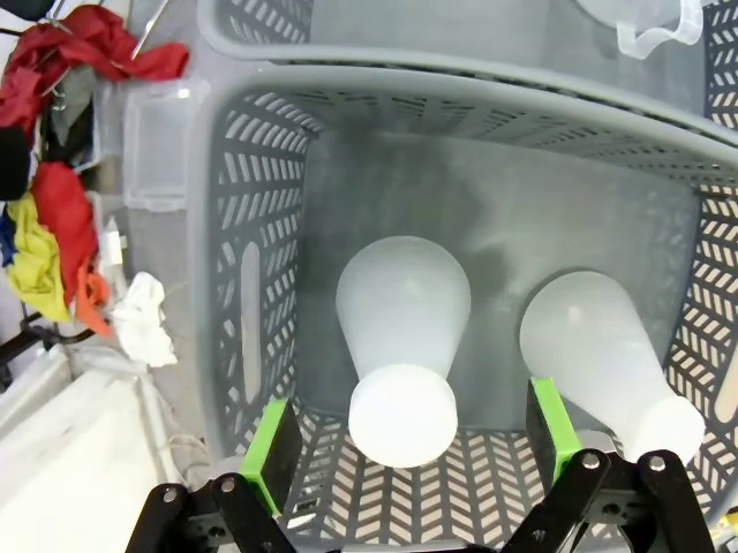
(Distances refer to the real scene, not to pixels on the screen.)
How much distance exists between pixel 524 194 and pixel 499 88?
136mm

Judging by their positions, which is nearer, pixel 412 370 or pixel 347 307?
pixel 412 370

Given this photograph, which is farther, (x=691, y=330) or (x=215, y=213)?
(x=691, y=330)

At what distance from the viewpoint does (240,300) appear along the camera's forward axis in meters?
0.182

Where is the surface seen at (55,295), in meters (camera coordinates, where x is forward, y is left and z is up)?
(0.997, 0.945, -0.037)

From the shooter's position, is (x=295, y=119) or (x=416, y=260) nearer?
(x=295, y=119)

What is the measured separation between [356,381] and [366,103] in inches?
7.62

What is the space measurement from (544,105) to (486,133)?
8.4 centimetres

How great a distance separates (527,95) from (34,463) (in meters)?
1.363

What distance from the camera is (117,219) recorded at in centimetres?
115.7

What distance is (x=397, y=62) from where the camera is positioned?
12.0 centimetres

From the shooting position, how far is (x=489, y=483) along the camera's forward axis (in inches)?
9.57

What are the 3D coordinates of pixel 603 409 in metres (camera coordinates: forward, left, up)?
(0.177, -0.112, -0.062)

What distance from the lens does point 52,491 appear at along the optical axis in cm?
82.6

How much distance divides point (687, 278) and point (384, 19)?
0.911ft

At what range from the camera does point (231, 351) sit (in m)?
0.175

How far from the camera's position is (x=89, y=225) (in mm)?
1023

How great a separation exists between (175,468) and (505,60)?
1.737 metres

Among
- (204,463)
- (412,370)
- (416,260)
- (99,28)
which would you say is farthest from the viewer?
(204,463)

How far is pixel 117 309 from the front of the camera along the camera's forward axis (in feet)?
3.871

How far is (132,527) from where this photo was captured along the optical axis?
119.1 centimetres

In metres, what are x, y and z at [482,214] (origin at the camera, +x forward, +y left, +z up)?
(0.252, -0.068, 0.042)

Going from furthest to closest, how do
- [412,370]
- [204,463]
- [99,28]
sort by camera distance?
[204,463] > [99,28] > [412,370]
